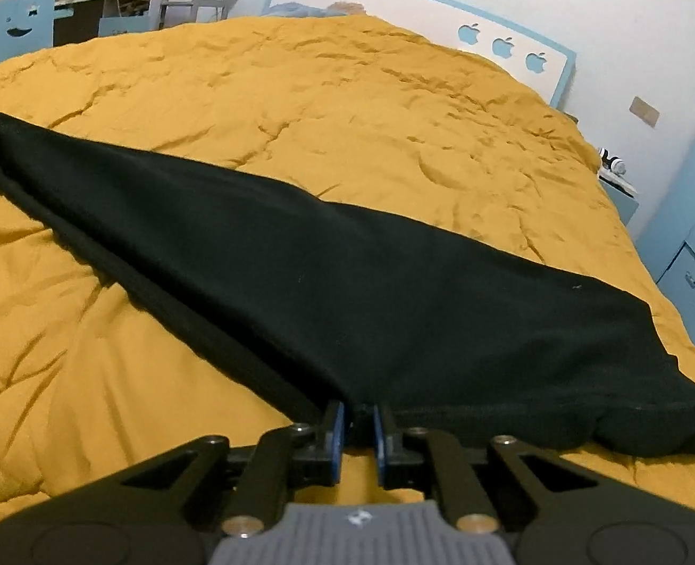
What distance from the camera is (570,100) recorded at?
1.626m

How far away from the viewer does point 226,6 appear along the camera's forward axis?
1775 millimetres

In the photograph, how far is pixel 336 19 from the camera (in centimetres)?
138.0

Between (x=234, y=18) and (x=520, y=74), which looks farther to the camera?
(x=520, y=74)

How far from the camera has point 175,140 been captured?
1.441 ft

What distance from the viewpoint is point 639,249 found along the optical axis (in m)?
1.790

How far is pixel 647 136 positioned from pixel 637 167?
18.6 cm

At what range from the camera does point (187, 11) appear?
1.690 m

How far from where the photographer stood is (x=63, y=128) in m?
0.430

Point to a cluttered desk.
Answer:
(73, 1)

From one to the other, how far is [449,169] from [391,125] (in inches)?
8.03

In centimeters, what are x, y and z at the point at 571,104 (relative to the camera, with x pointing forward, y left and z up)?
(163.6, -111.2, 93.2)

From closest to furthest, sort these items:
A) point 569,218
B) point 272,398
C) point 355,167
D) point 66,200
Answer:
point 272,398, point 66,200, point 355,167, point 569,218

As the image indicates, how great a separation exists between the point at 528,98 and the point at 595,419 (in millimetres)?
1440

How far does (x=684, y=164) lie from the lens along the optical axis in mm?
1473

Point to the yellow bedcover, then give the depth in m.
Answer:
[312,92], 0.787 m

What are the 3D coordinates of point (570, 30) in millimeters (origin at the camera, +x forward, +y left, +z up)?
(1436, -1067, 1274)

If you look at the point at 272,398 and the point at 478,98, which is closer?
the point at 272,398

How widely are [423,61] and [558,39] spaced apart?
861mm
